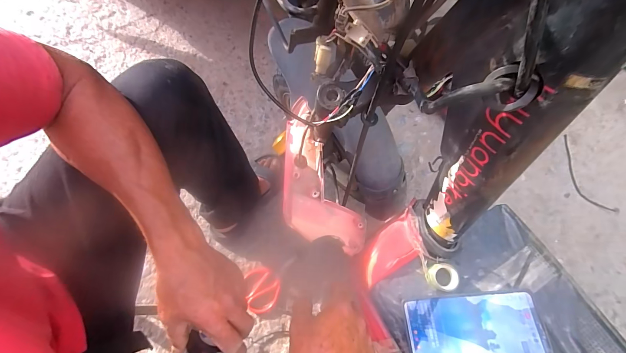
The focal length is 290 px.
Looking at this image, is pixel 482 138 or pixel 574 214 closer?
pixel 482 138

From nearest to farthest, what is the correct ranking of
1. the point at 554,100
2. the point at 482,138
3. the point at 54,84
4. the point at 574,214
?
the point at 554,100, the point at 482,138, the point at 54,84, the point at 574,214

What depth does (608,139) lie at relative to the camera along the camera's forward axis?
88.4 centimetres

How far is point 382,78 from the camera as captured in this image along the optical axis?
0.881 ft

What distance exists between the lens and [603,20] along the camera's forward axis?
129mm

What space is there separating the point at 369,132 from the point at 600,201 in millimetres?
795

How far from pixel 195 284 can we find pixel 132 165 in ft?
0.493

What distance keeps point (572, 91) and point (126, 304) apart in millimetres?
528

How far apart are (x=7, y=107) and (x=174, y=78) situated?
182 millimetres

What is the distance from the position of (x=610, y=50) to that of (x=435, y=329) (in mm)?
354

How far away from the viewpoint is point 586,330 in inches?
15.32

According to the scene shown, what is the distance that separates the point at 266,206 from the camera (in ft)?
2.729

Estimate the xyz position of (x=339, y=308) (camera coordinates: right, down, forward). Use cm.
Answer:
(3.0, 14.8, 33.0)

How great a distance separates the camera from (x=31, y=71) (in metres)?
0.266

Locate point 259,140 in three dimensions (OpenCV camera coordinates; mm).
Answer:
(-169, -114, 930)

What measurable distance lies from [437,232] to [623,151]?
35.53 inches

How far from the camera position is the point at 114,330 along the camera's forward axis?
0.391 m

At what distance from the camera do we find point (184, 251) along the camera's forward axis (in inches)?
12.85

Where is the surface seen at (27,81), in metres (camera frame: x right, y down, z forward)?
(-0.254, -0.084, 0.260)

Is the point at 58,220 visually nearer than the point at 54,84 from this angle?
No

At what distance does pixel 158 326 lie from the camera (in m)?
0.743

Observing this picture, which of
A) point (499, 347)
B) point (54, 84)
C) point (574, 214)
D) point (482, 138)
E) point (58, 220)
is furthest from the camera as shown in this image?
point (574, 214)

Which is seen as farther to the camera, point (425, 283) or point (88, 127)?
point (425, 283)
